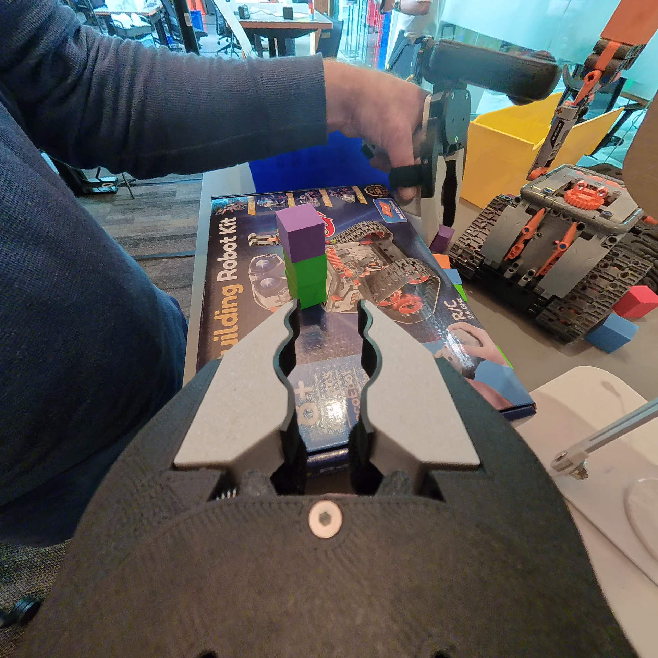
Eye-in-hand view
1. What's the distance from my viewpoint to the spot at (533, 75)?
23.1 cm
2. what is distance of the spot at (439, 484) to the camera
5.9 cm
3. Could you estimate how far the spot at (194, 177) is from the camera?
267.8 cm
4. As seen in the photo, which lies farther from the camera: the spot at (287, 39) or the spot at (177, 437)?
the spot at (287, 39)
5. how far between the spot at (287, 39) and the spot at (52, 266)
299.5 cm
